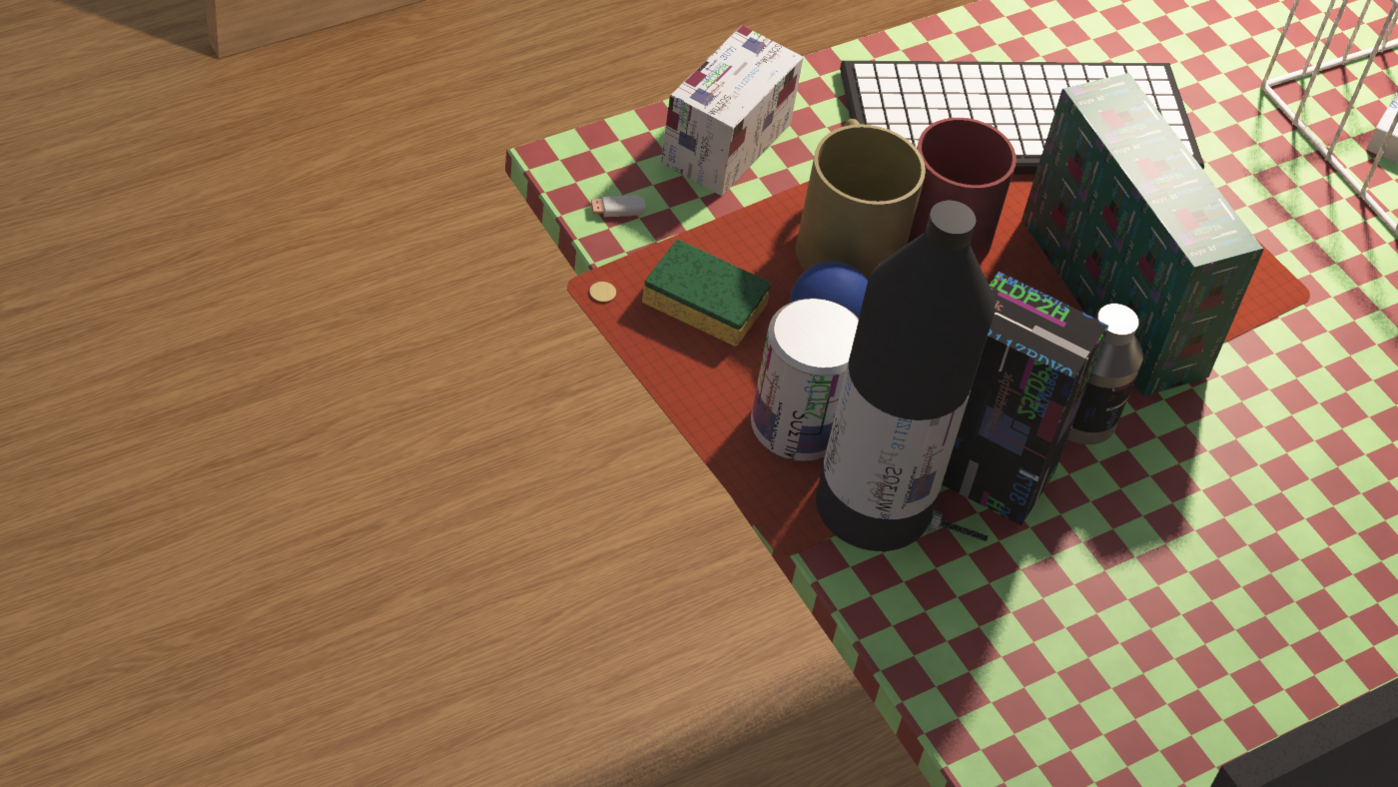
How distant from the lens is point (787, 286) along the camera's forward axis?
187.5cm

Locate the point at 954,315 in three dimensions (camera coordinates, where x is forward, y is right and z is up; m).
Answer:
(1.530, 0.168, 0.052)

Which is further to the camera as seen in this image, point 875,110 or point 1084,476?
point 875,110

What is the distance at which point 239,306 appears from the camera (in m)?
3.00

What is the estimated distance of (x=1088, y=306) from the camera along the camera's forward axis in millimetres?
1882

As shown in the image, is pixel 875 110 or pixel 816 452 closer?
pixel 816 452

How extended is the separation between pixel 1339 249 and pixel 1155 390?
25.6 cm

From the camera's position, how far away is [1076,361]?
63.89 inches

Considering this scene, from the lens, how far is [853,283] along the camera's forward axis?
179.7 cm

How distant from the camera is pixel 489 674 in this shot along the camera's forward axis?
105.74 inches

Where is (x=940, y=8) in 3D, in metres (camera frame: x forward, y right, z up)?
(3.526, 0.366, 0.585)

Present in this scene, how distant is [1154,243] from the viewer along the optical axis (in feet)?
5.79

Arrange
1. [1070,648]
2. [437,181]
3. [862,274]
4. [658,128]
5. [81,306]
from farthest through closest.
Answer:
[437,181], [81,306], [658,128], [862,274], [1070,648]

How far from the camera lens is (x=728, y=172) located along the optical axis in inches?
75.45

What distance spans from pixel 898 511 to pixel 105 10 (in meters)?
2.02

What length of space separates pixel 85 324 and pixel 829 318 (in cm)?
152.2
